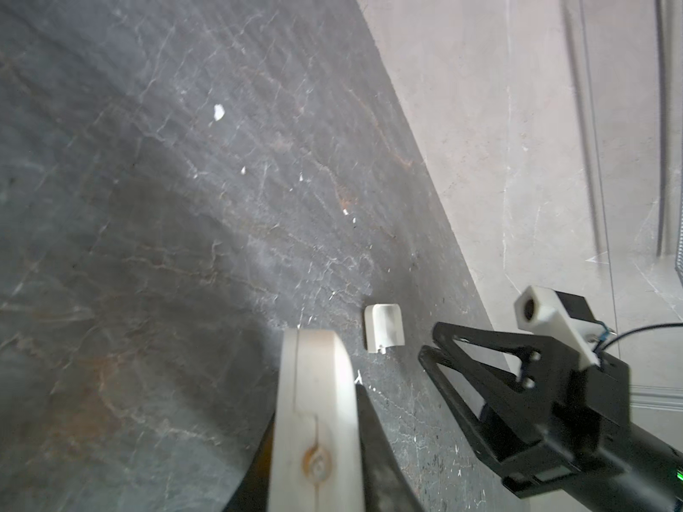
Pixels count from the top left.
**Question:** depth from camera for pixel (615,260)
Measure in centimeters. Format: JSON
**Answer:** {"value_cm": 55.4}

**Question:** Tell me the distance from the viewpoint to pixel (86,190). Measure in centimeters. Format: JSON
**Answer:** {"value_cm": 10.6}

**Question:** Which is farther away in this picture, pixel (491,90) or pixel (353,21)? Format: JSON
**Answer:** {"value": "pixel (491,90)"}

